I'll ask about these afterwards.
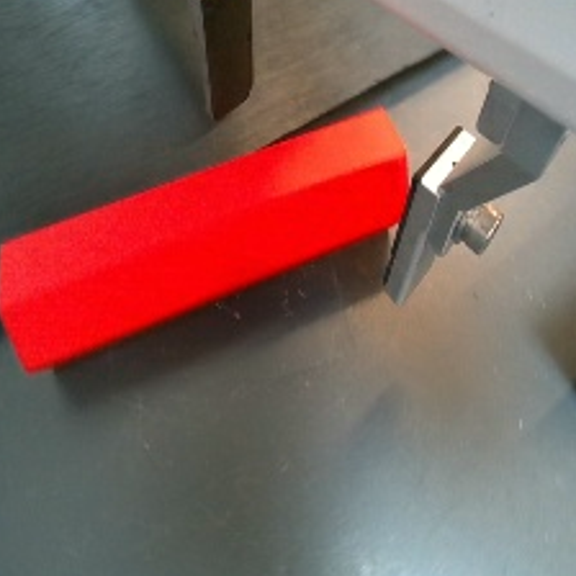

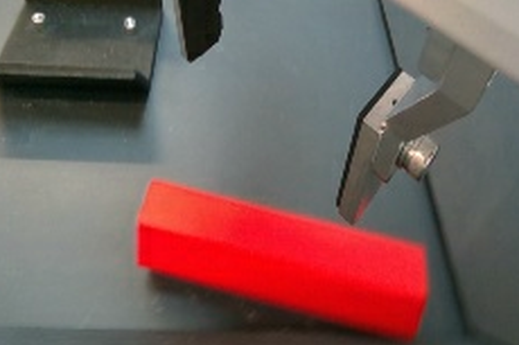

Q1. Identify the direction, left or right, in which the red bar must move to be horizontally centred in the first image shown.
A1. right

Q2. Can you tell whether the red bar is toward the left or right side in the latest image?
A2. right

